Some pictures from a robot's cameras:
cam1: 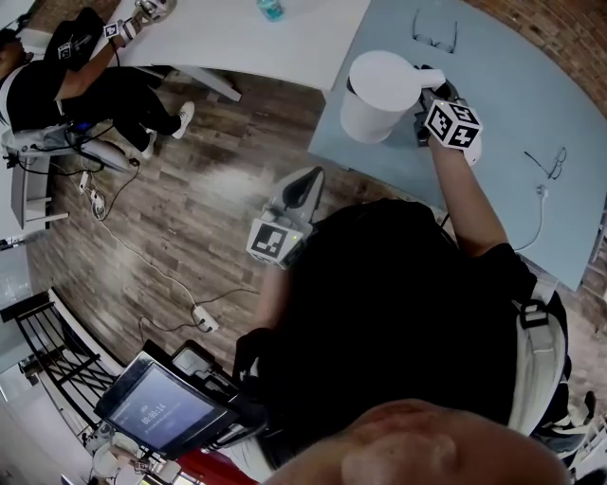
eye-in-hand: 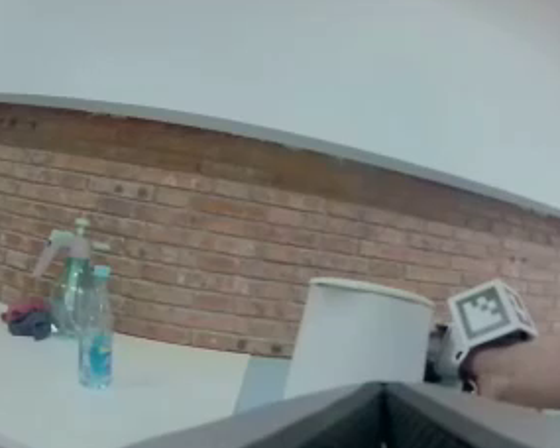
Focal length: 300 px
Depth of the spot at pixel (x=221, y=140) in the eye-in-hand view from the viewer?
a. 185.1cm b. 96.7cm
b
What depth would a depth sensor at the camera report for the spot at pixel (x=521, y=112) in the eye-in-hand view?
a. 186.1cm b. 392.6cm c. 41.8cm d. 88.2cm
d
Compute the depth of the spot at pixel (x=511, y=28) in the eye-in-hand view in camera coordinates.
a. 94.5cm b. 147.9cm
a
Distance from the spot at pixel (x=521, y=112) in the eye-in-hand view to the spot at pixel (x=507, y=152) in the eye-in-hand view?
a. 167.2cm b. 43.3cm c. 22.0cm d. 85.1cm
c
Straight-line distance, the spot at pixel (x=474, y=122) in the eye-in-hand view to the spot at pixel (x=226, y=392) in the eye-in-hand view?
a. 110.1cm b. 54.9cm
a
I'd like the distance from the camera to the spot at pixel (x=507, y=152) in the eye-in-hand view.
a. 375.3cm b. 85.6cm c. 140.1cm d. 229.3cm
b
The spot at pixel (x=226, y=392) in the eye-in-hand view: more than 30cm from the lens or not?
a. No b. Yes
b
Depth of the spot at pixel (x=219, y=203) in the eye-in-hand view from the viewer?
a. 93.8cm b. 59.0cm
a
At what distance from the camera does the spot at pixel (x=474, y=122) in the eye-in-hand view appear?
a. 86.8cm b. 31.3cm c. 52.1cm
a
